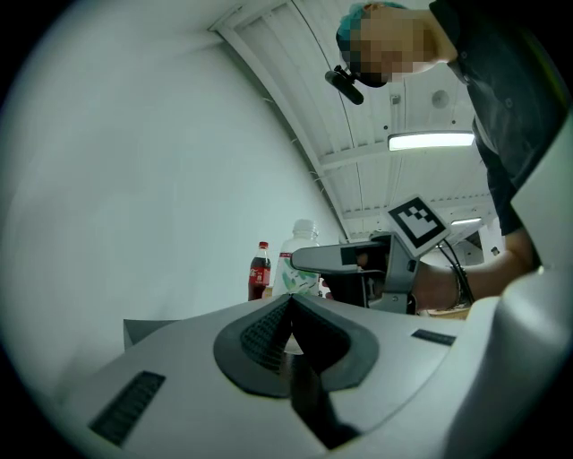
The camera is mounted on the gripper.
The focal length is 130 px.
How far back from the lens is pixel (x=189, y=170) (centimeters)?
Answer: 51.9 centimeters
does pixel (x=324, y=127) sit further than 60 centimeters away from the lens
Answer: yes
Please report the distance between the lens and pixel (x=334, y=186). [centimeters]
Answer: 259.5 centimeters
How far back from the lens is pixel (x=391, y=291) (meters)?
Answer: 0.105 meters
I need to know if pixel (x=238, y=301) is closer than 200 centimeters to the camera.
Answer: yes
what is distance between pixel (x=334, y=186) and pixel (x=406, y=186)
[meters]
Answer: 1.504 meters
